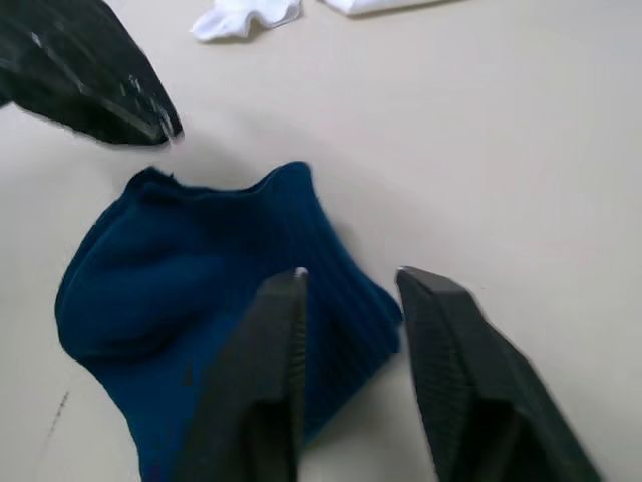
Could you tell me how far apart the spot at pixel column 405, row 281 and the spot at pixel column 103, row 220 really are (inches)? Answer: 4.5 inches or so.
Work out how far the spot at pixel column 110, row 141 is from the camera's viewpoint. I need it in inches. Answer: I'd say 4.2 inches.
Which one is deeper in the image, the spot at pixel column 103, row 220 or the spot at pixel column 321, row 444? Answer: The spot at pixel column 103, row 220 is deeper.
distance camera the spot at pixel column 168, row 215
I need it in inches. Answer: Approximately 5.7 inches.
